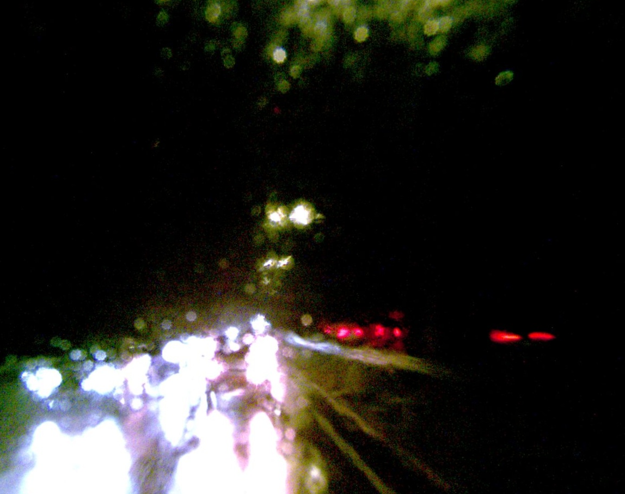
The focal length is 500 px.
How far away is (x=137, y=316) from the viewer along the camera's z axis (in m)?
55.7

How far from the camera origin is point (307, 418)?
8.78 meters

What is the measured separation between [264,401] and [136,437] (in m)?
4.11

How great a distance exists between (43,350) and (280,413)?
2363cm

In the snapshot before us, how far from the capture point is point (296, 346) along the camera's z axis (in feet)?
101

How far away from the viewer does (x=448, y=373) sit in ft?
28.1

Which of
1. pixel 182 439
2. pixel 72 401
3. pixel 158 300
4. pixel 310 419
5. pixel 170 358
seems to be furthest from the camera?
pixel 158 300

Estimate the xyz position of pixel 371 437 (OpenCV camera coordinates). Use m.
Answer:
(0.85, 2.66, 6.94)

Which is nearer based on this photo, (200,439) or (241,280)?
(200,439)

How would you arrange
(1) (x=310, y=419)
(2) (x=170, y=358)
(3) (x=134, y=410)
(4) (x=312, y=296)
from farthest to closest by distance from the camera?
(4) (x=312, y=296), (2) (x=170, y=358), (3) (x=134, y=410), (1) (x=310, y=419)

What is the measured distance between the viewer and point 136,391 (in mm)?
11236

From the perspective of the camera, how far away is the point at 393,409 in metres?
8.49

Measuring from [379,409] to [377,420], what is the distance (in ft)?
2.43

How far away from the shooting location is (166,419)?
8951 millimetres

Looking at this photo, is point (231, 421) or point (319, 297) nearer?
point (231, 421)

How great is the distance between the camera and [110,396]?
9.55 meters

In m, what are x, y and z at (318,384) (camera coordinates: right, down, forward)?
(0.19, 3.59, 13.02)

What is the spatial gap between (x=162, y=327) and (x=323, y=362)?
6084 cm

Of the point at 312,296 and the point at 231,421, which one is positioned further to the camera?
the point at 312,296

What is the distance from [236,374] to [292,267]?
28928 mm

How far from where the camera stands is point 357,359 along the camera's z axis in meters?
13.9

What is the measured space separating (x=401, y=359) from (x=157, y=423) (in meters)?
5.40

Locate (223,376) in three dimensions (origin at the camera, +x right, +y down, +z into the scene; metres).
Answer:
(-2.05, 2.96, 11.18)
